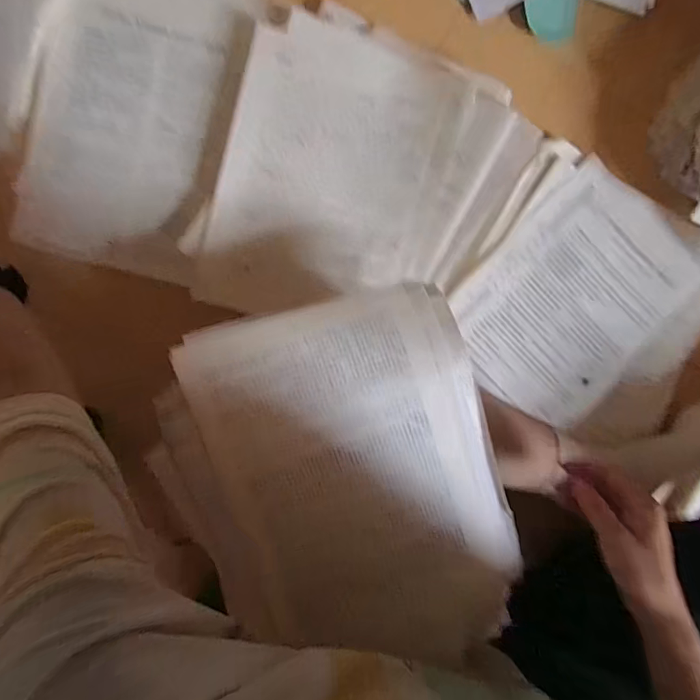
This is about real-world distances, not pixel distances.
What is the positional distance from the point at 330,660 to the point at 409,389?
0.190 meters

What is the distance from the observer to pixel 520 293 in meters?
0.492

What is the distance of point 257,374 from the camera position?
0.347 metres

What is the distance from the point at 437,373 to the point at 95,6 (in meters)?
0.480

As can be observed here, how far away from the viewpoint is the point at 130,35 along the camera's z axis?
17.07 inches

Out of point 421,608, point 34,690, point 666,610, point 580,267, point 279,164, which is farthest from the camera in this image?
point 580,267

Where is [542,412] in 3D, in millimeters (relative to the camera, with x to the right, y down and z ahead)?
(221, 72, 504)

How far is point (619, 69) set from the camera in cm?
46.8

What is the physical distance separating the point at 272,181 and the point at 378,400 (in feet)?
0.804

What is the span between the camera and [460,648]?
0.383m

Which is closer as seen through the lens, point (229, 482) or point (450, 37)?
point (229, 482)

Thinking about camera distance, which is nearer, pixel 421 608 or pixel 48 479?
pixel 48 479

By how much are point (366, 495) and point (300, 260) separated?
9.47 inches

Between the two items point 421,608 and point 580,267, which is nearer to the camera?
point 421,608

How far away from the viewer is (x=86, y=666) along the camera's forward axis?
6.78 inches

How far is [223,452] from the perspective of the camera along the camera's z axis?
35.1 centimetres

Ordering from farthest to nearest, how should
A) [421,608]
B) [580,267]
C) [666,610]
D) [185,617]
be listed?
[580,267] → [421,608] → [666,610] → [185,617]

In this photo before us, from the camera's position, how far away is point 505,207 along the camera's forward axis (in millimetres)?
462

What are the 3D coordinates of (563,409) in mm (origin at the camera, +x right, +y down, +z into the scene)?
(246, 68, 505)

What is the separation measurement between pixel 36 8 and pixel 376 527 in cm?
58.0

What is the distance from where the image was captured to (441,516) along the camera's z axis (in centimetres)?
37.3

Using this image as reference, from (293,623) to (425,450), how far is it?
0.601 ft

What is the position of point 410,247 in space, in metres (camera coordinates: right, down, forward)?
(0.062, -0.105, 0.450)
